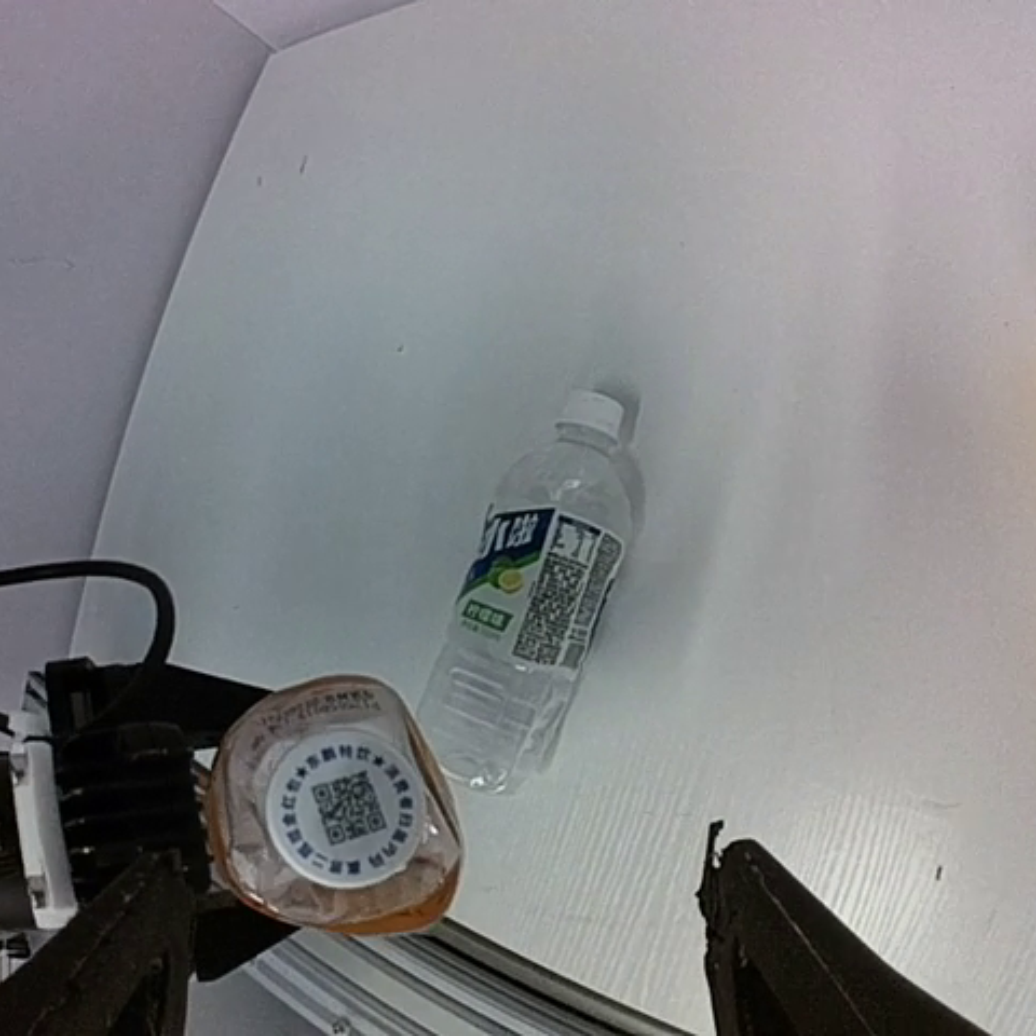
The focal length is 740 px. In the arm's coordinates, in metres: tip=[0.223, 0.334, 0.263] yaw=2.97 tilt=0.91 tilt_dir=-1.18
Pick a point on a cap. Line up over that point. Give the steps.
Cap: at (339, 806)
Spot straight below the gripper: (776, 755)
Gap right in the image ≈ -0.042 m
Gap up in the image ≈ 0.009 m (measured parallel to the ground, though from here the point appears below the landing spot)
Image right, in the arm's axes = (cos(yaw), sin(yaw)) = (cos(2.97), sin(2.97)) = (-0.985, 0.171)
Image up, in the arm's axes = (-sin(yaw), cos(yaw)) = (-0.171, -0.985)
Move = gap right × image right + gap up × image up = -0.042 × (-0.985, 0.171) + 0.009 × (-0.171, -0.985) = (0.040, -0.016) m
Target = tip + move = (0.223, 0.334) + (0.040, -0.016) = (0.263, 0.318) m
Distance to move = √(0.040² + (-0.016)²) = 0.043 m
Lined up already (within 0.02 m)? 0.043 ≥ 0.02, so no
